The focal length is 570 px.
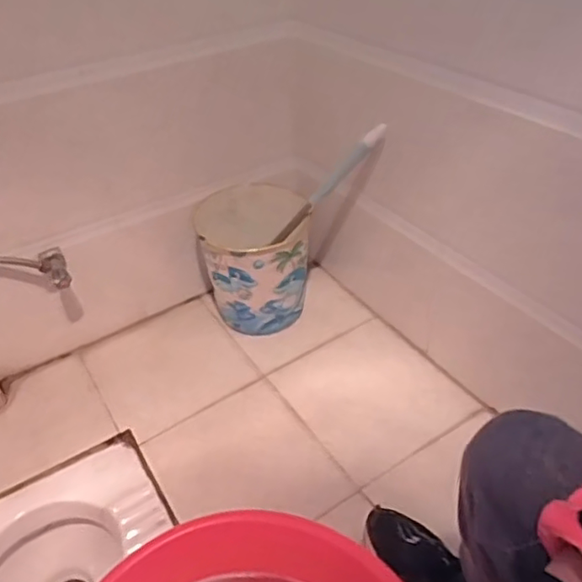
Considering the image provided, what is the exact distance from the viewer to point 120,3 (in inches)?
38.96

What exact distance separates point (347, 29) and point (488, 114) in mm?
372

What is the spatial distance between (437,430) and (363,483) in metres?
0.185

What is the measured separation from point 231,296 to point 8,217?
19.03 inches

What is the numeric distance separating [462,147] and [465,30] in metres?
0.210

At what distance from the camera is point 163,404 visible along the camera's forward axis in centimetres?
118.9

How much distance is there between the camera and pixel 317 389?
1.216 metres

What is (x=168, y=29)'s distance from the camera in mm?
1055

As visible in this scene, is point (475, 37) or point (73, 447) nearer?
point (475, 37)

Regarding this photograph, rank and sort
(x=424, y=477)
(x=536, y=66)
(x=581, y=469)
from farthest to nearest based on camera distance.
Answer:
(x=424, y=477) > (x=536, y=66) > (x=581, y=469)

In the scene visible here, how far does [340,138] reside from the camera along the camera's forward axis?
1216 mm

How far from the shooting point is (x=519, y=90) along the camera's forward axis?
0.820m

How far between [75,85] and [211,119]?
0.988ft

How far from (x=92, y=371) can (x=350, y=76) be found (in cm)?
82.1

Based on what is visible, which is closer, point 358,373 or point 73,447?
point 73,447

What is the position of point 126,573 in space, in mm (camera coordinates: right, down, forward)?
(-221, 378, 780)

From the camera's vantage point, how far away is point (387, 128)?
3.640 ft

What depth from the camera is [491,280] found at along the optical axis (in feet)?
3.380

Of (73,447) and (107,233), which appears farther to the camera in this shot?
(107,233)

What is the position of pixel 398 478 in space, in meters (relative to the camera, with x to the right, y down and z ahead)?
(0.187, 0.327, 1.036)

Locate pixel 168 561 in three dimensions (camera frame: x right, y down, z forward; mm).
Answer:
(-170, 371, 803)

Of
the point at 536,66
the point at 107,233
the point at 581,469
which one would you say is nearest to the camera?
the point at 581,469

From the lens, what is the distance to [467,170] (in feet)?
3.276
